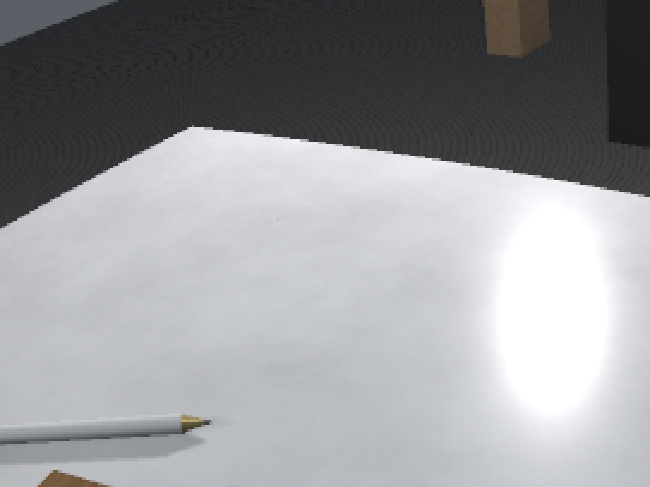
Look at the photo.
Q: Pixel <265, 149> is how far from the camera in inches? Tell me briefly.
A: Approximately 25.9 inches.
Q: Pixel <94, 317> is how far from the camera in inches? Tell me briefly.
A: Approximately 18.4 inches.
Q: Pixel <365, 464> is how far from the camera in inches? Tell me briefly.
A: Approximately 13.2 inches.
Q: The pen @ <63, 430> is how far from the camera in inches? Tell me briefly.
A: Approximately 14.5 inches.
Q: Pixel <291, 469> is how far from the camera in inches? Tell me briefly.
A: Approximately 13.4 inches.
Q: Pixel <500, 149> is how far from the camera in inches? Tell me briefly.
A: Approximately 98.3 inches.
